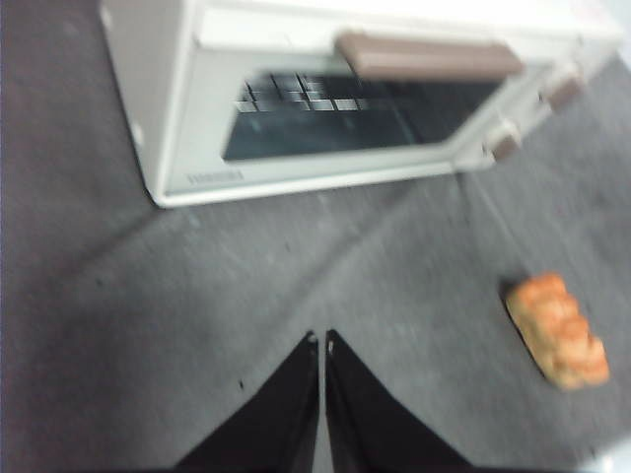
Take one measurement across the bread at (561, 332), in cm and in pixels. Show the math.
Physical size ≈ 5.8 cm
Edge pixels: (530, 352), (585, 318)
Size in pixels = √((585 − 530)² + (352 − 318)²) = 65 px
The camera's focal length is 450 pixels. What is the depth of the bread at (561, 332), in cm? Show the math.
Depth = focal length × physical size ÷ size in pixels = 450 × 5.8 ÷ 65 = 40.2 cm
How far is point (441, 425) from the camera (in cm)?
35.9
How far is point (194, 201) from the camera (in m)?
0.340
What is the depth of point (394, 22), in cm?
24.7
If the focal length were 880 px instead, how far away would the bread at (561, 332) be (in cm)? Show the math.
Depth = focal length × physical size ÷ size in pixels = 880 × 5.8 ÷ 65 = 78.5 cm
